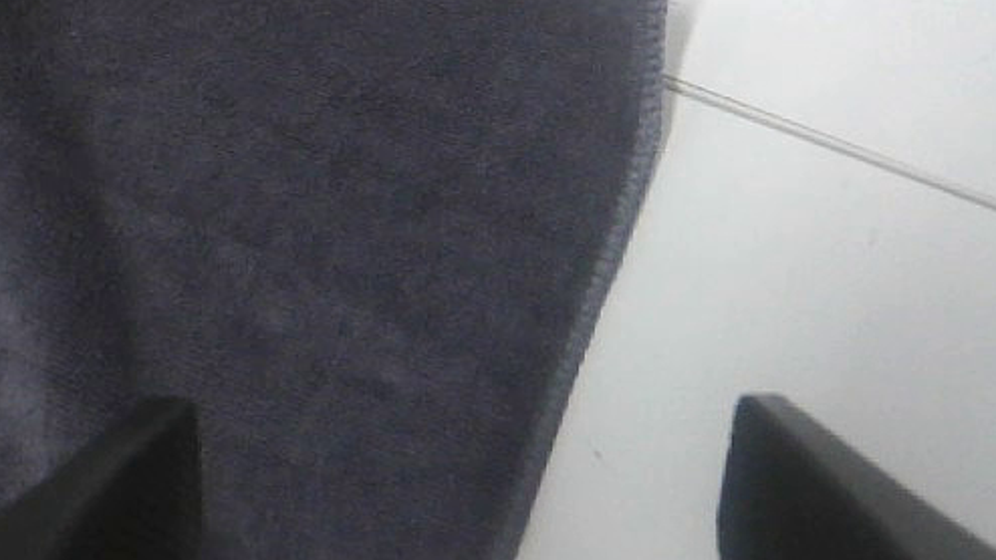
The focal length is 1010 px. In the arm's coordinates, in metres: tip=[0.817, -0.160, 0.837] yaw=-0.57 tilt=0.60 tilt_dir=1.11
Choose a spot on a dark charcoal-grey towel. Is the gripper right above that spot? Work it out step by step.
Dark charcoal-grey towel: at (255, 146)
Where the gripper would land: (483, 458)
Error right in the picture ≈ -0.057 m
Error up in the picture ≈ 0.075 m
Picture right, in the arm's axes = (cos(yaw), sin(yaw)) = (cos(-0.57), sin(-0.57)) = (0.842, -0.540)
Picture up, in the arm's axes = (-sin(yaw), cos(yaw)) = (0.540, 0.842)
Move = error right · picture right + error up · picture up = -0.057 · (0.842, -0.540) + 0.075 · (0.540, 0.842) = (-0.007, 0.094) m
Goal = tip + move = (0.817, -0.160) + (-0.007, 0.094) = (0.810, -0.066) m
Length of the move = √((-0.007)² + 0.094²) = 0.094 m
Lined up (within 0.02 m)? 0.094 ≥ 0.02, so no
